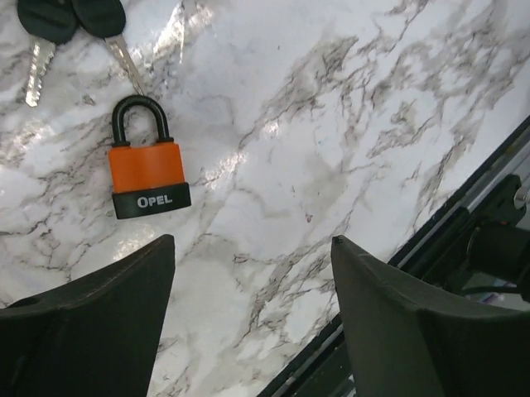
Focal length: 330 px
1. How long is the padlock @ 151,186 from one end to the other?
7.3 centimetres
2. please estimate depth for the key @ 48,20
17.0 centimetres
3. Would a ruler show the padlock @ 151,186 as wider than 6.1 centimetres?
No
